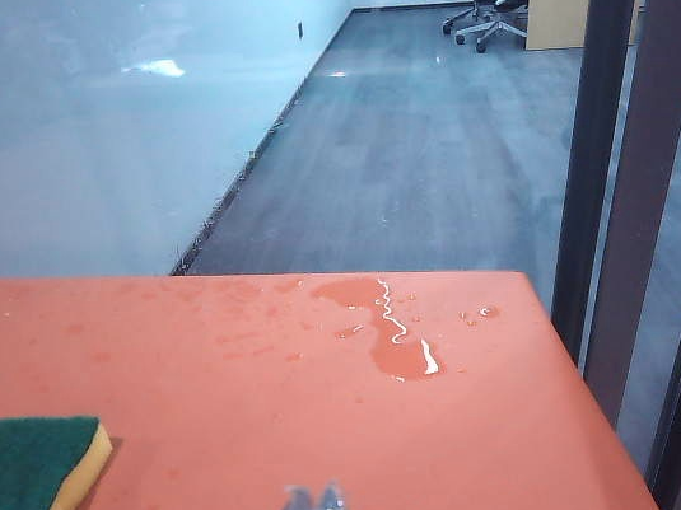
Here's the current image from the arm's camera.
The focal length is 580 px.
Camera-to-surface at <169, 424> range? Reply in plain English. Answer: That's 0.375 m.
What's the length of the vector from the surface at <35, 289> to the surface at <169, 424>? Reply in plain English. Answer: About 0.242 m apart.
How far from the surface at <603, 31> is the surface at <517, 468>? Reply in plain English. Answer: About 0.348 m.
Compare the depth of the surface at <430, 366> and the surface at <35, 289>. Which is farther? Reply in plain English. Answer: It's the surface at <35, 289>.
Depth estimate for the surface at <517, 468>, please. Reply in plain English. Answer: 0.318 m or so.
